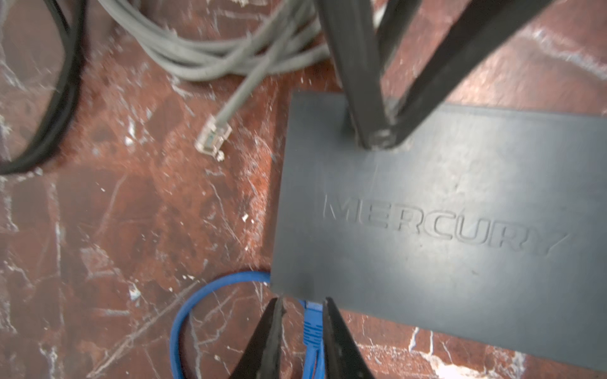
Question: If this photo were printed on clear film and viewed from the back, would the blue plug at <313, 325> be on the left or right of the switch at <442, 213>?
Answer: right

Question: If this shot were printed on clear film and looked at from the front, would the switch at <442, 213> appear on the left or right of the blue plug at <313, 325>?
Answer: right

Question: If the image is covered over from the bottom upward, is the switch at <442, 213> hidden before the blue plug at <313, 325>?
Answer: no

